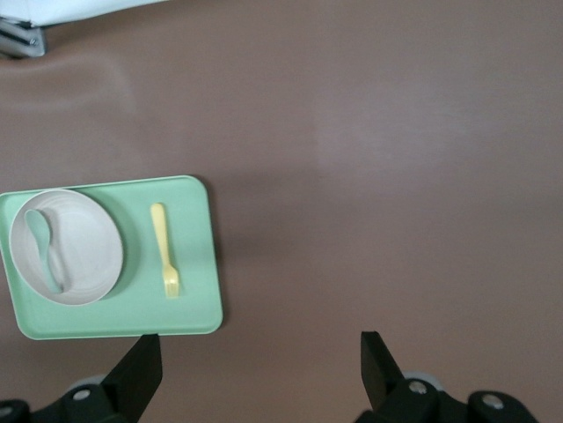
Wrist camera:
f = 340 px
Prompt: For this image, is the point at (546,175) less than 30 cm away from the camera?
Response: No.

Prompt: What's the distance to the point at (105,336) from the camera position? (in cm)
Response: It's 60 cm away.

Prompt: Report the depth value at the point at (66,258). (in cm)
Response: That's 58 cm.

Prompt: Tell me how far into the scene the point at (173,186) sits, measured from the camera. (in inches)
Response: 21 in, roughly.

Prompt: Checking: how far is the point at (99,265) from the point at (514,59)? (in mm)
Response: 705 mm or so.

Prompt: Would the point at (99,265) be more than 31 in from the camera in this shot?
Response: No.

